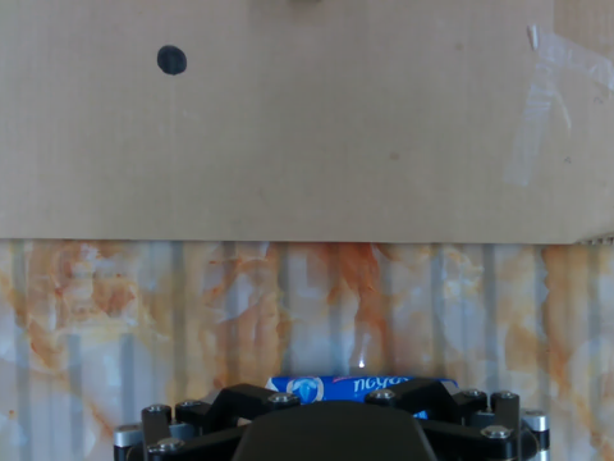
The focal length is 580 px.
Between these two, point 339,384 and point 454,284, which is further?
point 454,284

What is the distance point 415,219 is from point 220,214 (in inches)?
5.76

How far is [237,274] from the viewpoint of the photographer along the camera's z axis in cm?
44.2

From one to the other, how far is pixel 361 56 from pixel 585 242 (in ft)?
0.72

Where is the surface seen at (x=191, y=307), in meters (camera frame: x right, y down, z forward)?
(-0.088, 0.059, 0.443)

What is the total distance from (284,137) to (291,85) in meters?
0.04

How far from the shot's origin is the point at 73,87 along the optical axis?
1.442 ft

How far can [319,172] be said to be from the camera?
17.08 inches

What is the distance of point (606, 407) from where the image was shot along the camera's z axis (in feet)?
1.41

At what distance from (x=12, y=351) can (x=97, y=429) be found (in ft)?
0.29

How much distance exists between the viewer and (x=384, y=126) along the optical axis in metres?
0.43

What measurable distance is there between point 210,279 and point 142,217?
69 mm

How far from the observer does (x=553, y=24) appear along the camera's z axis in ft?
1.40

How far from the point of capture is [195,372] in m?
0.44

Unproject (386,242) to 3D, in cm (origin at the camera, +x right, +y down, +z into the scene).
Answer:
(6.1, 0.9, 43.5)

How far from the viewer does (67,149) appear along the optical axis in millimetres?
441

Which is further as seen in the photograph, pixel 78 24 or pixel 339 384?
pixel 78 24

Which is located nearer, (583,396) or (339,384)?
(339,384)

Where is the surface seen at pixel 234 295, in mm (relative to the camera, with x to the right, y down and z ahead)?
(-55, 49, 442)

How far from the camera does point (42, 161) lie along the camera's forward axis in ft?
1.45

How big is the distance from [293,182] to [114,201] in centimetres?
13.4
